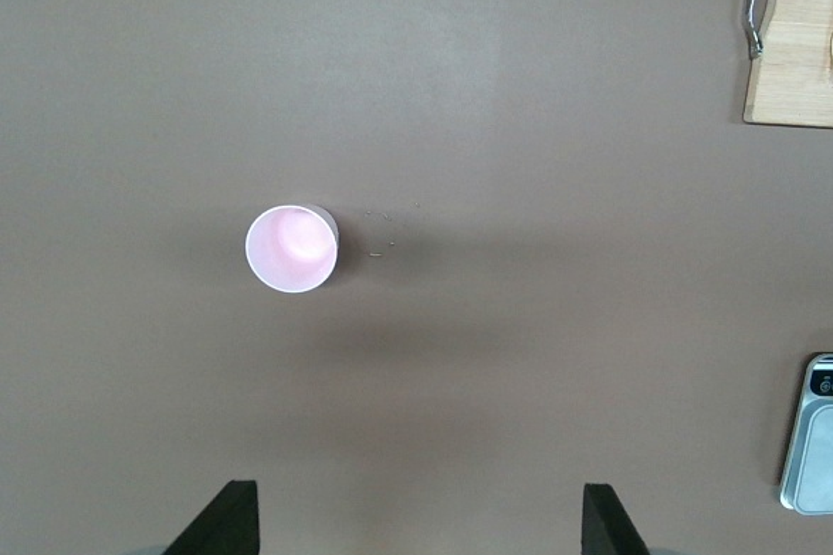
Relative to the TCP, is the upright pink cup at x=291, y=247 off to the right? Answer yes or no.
No.

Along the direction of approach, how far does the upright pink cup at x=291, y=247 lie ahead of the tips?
38.4 cm.

